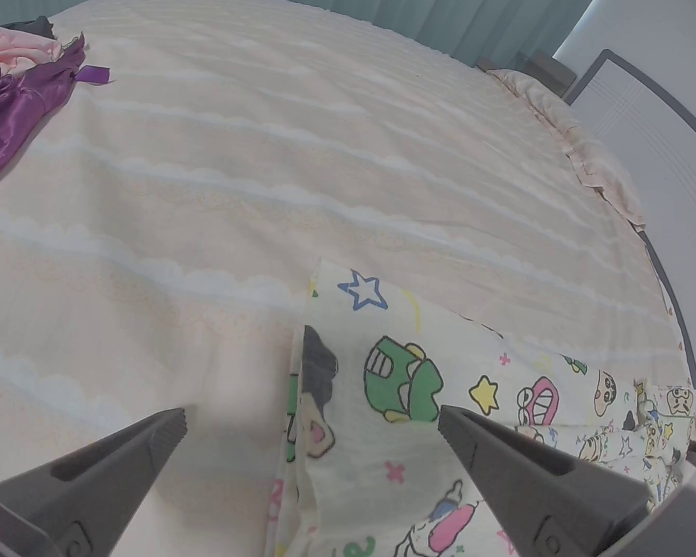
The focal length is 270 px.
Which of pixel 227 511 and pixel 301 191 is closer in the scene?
pixel 227 511

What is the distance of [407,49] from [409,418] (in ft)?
2.896

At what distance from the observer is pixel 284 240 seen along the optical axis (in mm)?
155

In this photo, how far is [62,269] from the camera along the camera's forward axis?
0.314 ft

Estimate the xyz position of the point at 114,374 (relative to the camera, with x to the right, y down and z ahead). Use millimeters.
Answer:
(-102, 43, 88)

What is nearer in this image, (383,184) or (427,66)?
(383,184)

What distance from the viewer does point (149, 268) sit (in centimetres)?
11.8

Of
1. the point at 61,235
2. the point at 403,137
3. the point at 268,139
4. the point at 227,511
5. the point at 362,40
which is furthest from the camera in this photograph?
the point at 362,40

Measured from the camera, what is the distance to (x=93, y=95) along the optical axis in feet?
0.524

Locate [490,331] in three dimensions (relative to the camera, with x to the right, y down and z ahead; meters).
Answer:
(0.092, 0.033, 0.165)

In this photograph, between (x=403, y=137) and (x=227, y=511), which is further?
(x=403, y=137)

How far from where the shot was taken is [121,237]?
0.117 m

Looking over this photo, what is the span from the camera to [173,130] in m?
0.171

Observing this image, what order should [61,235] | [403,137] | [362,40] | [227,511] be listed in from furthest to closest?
[362,40], [403,137], [61,235], [227,511]

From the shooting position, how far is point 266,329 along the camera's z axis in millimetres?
126

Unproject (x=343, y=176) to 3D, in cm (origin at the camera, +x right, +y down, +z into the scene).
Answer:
(-0.3, -7.9, 20.3)

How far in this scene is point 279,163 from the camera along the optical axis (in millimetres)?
188

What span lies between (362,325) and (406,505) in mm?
81

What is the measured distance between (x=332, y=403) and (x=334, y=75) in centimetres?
38.9

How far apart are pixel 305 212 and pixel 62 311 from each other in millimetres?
152

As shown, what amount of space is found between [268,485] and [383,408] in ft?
0.199

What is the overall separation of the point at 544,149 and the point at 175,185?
735 millimetres

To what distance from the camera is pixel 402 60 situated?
1.652 ft
